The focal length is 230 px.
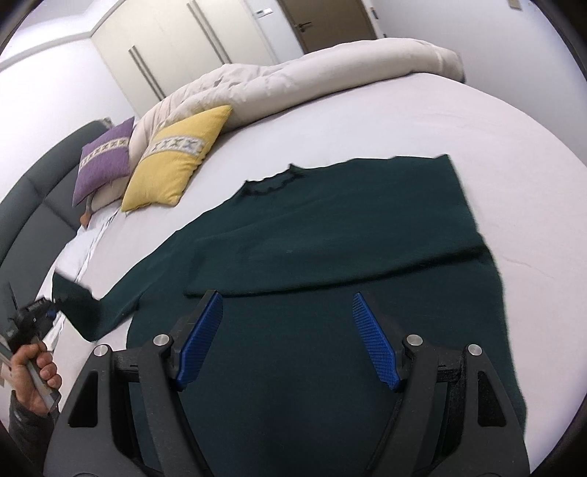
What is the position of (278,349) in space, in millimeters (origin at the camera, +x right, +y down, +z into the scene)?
(-8, 87, 173)

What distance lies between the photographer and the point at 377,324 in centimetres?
8.4

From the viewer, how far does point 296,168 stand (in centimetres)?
33.0

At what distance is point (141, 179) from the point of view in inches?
22.96

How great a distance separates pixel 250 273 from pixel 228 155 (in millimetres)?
433

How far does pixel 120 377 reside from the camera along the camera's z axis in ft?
0.183

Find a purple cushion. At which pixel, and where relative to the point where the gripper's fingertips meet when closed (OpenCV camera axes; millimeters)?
[104,161], offset (-874, -426, 629)

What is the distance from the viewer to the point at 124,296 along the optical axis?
1.094 feet

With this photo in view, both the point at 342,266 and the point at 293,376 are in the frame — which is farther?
the point at 342,266

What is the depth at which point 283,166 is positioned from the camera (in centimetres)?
38.0

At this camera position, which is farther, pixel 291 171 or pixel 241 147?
pixel 241 147

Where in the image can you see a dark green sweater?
(330,228)

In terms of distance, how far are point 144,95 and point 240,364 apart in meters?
2.683

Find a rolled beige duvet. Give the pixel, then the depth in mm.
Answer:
(293, 80), 536 mm

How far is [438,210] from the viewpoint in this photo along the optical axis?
187mm

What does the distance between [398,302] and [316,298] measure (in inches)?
2.76

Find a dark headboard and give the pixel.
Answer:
(33, 205)

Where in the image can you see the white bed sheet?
(514, 165)

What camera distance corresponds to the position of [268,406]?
5.57 inches

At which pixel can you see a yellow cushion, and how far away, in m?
(176, 161), 0.550 m

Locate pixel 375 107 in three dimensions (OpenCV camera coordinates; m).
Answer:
(0.182, -0.286, 0.388)

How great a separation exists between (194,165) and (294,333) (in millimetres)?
581

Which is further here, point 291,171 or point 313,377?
point 291,171
